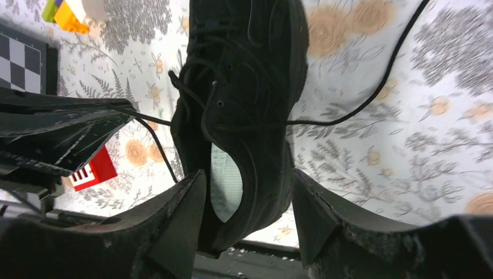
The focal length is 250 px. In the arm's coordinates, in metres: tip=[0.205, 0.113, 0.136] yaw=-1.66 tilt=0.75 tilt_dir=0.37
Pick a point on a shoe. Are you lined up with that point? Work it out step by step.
Shoe: pixel (238, 83)
Where the gripper would land if lowered vertically: (278, 148)
Error right in the image ~ -0.028 m
Error up in the image ~ 0.052 m
Image right, in the arm's axes = (cos(yaw), sin(yaw)) = (cos(-1.66), sin(-1.66)) = (-0.089, -0.996)
Image up, in the arm's axes = (-sin(yaw), cos(yaw)) = (0.996, -0.089)
Move = error right * image right + error up * image up = -0.028 * (-0.089, -0.996) + 0.052 * (0.996, -0.089) = (0.054, 0.023) m
Goal = tip + move = (0.205, 0.113) + (0.054, 0.023) = (0.259, 0.136) m
Distance to move = sqrt(0.054**2 + 0.023**2) = 0.059 m
Lined up (within 0.02 m)? 0.059 >= 0.02, so no
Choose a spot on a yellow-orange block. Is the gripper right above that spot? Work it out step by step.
Yellow-orange block: pixel (65, 20)
Where the gripper would land if lowered vertically: (278, 148)
Error right in the image ~ -0.286 m
Error up in the image ~ 0.134 m
Image right, in the arm's axes = (cos(yaw), sin(yaw)) = (cos(-1.66), sin(-1.66)) = (-0.089, -0.996)
Image up, in the arm's axes = (-sin(yaw), cos(yaw)) = (0.996, -0.089)
Move = error right * image right + error up * image up = -0.286 * (-0.089, -0.996) + 0.134 * (0.996, -0.089) = (0.159, 0.273) m
Goal = tip + move = (0.205, 0.113) + (0.159, 0.273) = (0.364, 0.386) m
Distance to move = sqrt(0.159**2 + 0.273**2) = 0.316 m
Lined up (within 0.02 m)? 0.316 >= 0.02, so no
